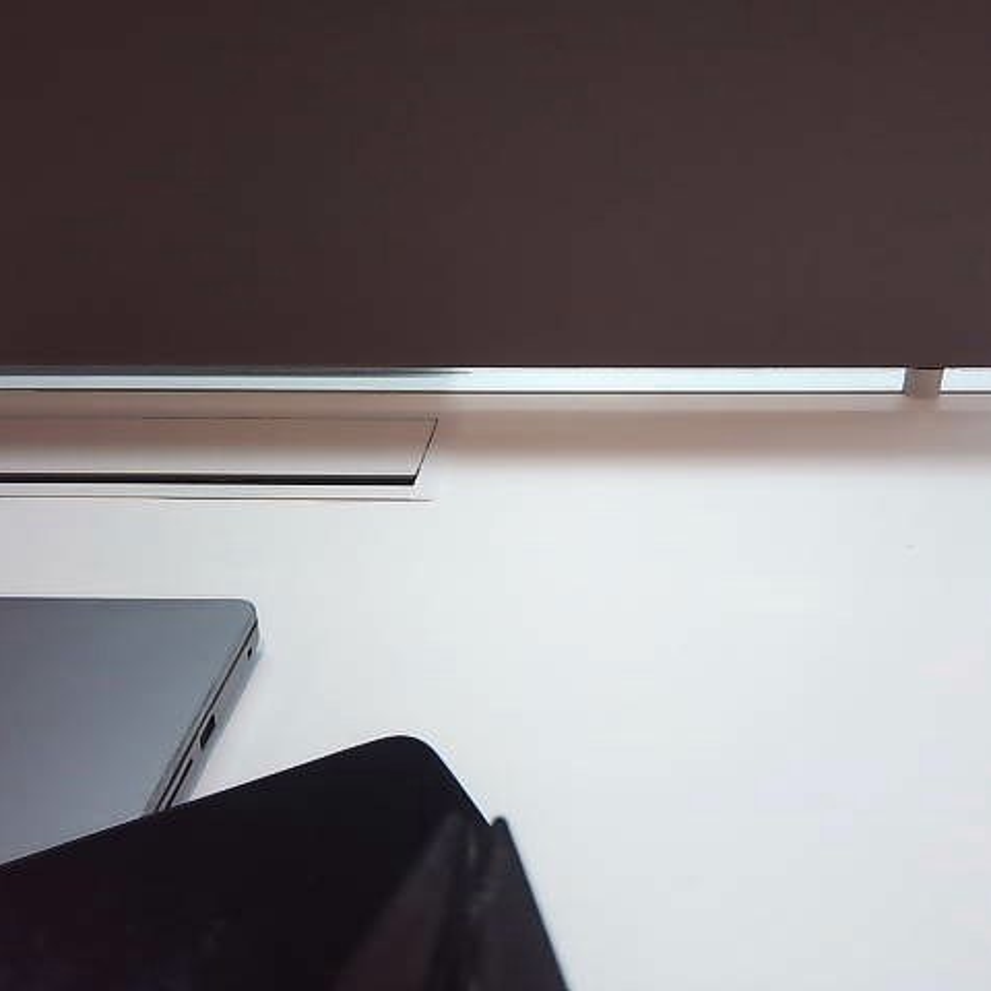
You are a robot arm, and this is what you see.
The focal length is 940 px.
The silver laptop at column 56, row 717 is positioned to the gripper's left.
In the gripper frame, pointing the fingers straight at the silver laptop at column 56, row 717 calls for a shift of 7 in to the left and 6 in down.
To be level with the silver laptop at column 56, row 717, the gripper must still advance 7 in.
